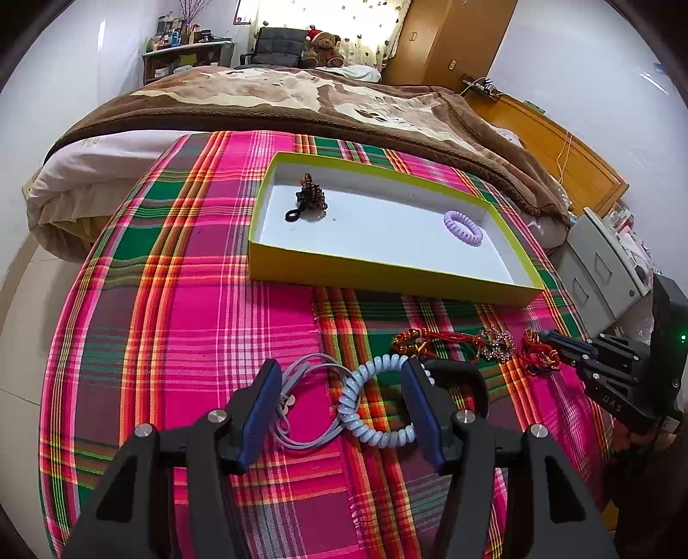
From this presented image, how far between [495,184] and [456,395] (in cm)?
65.1

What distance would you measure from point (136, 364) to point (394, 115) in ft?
3.743

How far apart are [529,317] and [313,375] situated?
236 millimetres

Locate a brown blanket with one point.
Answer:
(301,103)

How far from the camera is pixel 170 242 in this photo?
177 mm

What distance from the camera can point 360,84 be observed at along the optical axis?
4.170ft

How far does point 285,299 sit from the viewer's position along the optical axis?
0.174 m

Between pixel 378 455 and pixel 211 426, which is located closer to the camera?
pixel 211 426

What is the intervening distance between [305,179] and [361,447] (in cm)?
21.4

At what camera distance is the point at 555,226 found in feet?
2.170

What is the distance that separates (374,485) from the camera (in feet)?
0.381

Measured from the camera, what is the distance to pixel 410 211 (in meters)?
0.278

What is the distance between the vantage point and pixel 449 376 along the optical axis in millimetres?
156

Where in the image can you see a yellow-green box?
[379, 275]

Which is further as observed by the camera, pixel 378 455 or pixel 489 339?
pixel 489 339

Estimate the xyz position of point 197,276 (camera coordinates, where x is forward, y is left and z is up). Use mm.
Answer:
(166, 99, 14)

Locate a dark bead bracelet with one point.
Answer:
(311, 199)

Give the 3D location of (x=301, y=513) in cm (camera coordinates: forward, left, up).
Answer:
(9.9, 1.9, -10.9)

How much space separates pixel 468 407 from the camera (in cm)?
15.7

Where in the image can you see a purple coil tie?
[463,222]

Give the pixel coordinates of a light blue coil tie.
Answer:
[370, 406]

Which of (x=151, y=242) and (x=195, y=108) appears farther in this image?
(x=195, y=108)
